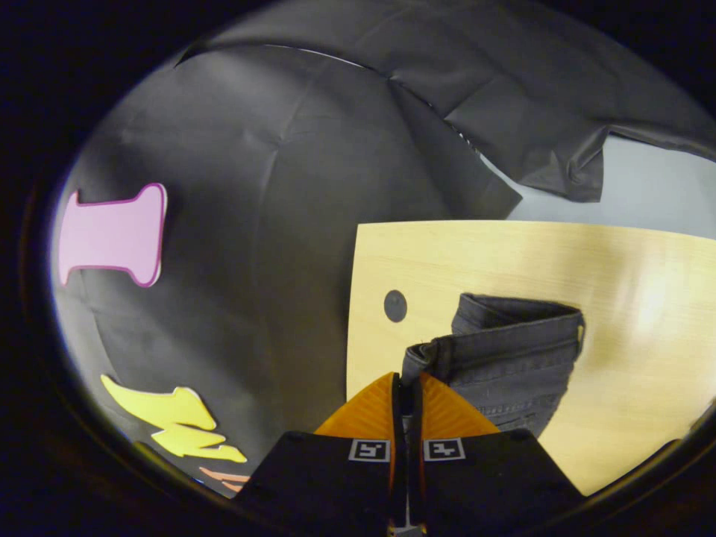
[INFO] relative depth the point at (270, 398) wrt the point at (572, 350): 9.8 inches
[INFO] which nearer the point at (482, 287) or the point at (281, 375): The point at (482, 287)
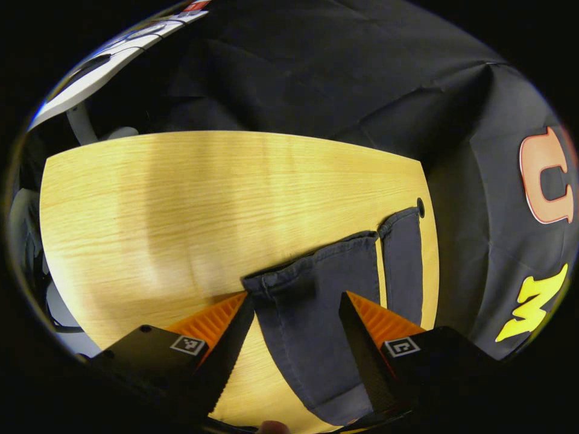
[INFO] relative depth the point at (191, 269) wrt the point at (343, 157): -4.7 inches
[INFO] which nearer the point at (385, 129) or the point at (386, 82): The point at (386, 82)
